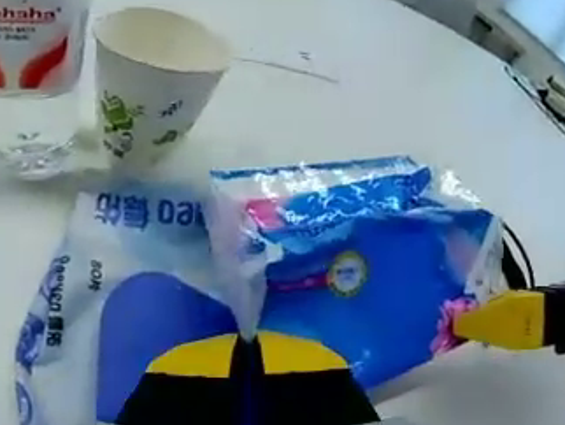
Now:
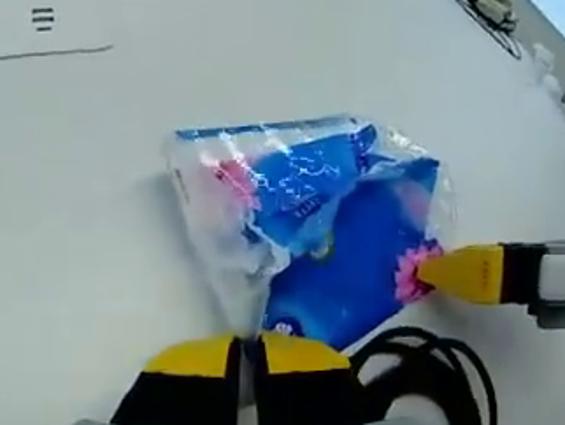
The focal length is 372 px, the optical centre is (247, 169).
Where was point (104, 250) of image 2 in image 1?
[360, 151]
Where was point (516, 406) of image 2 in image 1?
hidden
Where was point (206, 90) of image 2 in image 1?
[385, 110]
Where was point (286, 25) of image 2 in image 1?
[415, 91]
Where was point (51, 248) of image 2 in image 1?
[340, 144]
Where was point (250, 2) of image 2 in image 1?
[396, 76]
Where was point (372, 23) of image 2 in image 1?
[462, 100]
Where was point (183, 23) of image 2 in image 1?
[368, 79]
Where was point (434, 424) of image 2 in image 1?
[498, 275]
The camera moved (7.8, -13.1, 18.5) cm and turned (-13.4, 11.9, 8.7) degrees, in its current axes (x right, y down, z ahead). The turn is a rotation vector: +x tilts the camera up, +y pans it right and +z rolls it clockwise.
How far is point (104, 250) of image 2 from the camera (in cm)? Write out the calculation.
Match in image 1: (360, 151)
Lens distortion: too large to triangulate
Estimated depth ≈ 13.0 cm
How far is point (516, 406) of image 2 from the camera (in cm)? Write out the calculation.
Match in image 1: hidden, so can't triangulate
Estimated depth ≈ 15.7 cm
